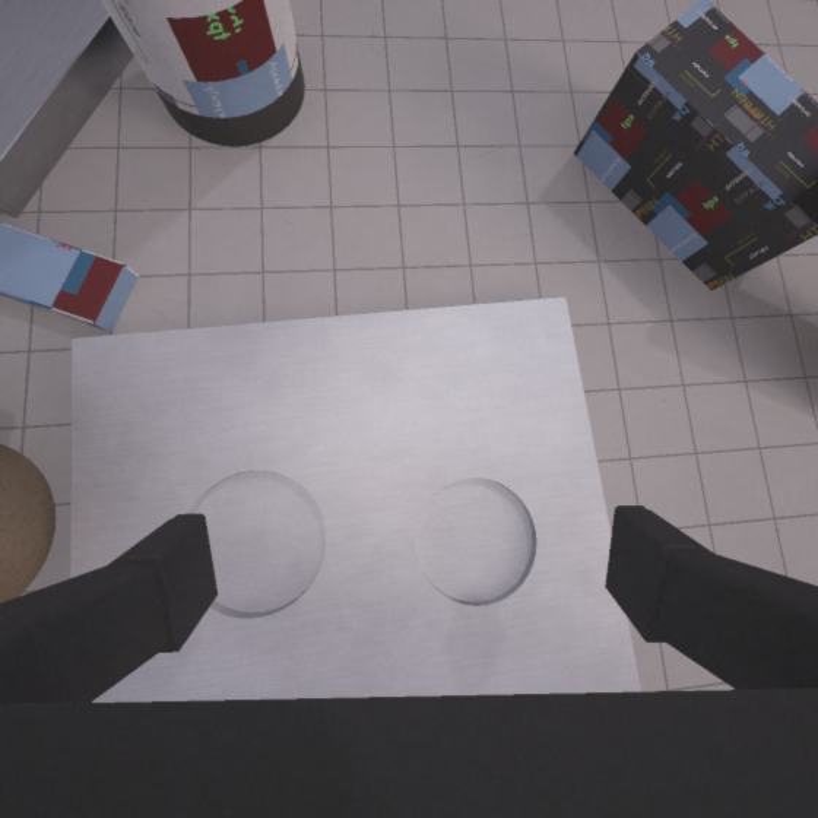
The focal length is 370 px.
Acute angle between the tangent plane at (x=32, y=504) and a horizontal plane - 86°
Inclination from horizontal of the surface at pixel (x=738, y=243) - 90°
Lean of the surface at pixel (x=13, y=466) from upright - 4°
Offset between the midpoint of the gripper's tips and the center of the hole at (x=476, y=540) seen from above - 3 cm
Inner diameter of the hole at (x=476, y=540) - 5 cm
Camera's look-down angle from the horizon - 80°
